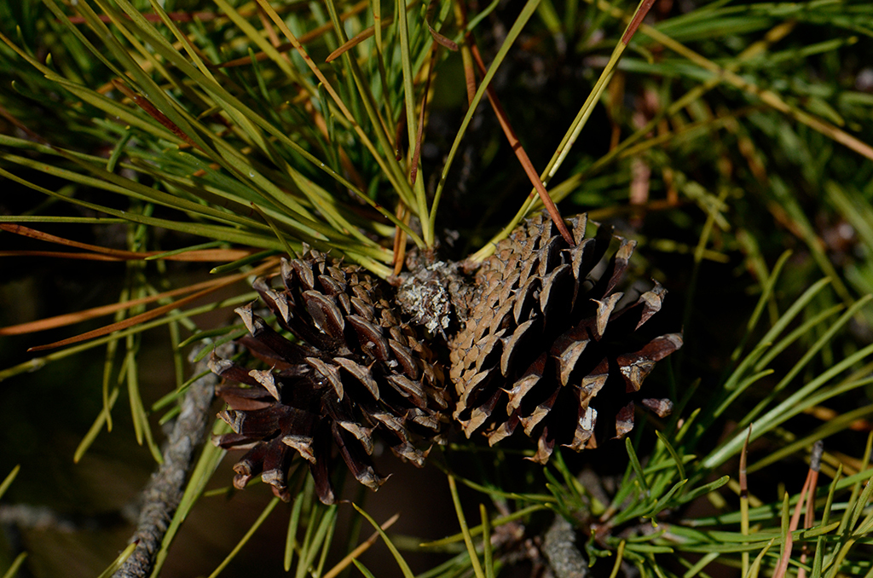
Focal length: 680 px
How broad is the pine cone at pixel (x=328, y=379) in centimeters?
4.8 centimetres
